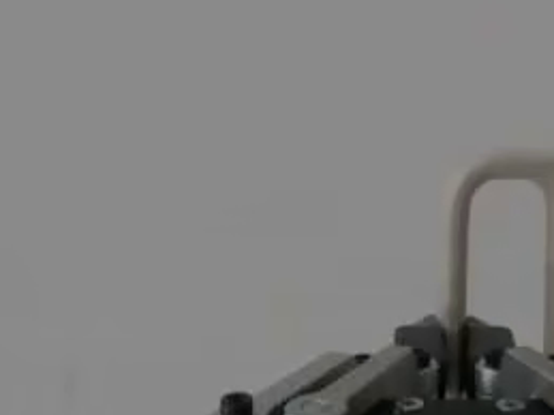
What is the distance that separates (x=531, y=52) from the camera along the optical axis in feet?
1.719

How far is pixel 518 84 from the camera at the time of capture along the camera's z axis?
1.728 feet

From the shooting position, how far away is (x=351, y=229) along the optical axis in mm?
554

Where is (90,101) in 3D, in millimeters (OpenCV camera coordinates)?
(-144, -85, 591)

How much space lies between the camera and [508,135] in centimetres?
53.0

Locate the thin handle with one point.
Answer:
(460, 244)

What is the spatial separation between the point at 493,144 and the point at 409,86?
0.080 meters

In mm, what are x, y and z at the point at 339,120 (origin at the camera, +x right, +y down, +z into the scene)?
(50, -68, 551)

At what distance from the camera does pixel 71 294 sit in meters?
0.604

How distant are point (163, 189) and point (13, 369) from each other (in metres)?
0.190

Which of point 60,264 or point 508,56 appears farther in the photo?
point 60,264

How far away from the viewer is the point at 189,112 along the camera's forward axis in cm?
57.6

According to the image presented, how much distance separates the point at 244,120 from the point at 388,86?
116 millimetres

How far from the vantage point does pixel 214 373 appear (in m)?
0.584

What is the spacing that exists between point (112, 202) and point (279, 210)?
13.4cm

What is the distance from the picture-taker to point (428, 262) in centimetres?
54.5

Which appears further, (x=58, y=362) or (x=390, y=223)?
(x=58, y=362)

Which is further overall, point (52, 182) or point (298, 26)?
point (52, 182)
